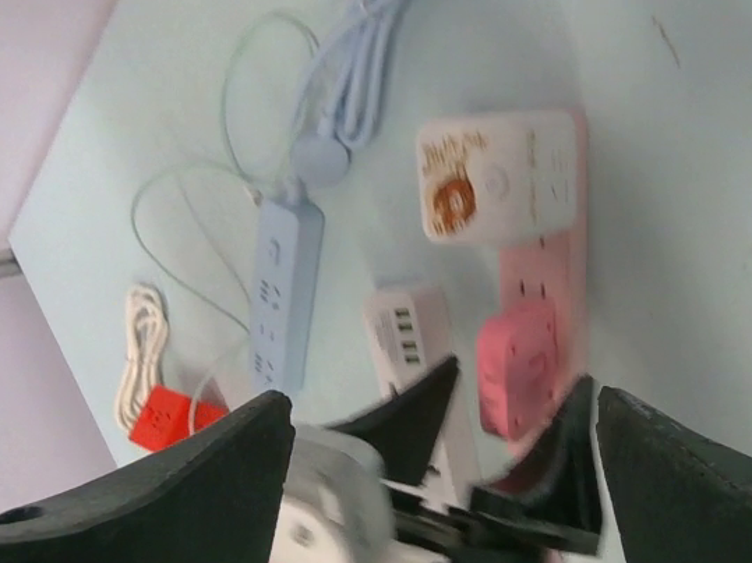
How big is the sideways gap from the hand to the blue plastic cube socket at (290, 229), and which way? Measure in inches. 4.4 inches to the left.
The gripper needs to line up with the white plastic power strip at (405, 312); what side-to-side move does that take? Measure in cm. 2.6 centimeters to the left.
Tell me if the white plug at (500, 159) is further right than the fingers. Yes.
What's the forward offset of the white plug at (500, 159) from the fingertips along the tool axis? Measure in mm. 134 millimeters.
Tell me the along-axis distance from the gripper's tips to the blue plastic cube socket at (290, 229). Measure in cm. 25.0 centimeters.
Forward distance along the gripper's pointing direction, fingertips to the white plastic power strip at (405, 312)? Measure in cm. 17.2 centimeters.
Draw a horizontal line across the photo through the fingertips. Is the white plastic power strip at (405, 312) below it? No.
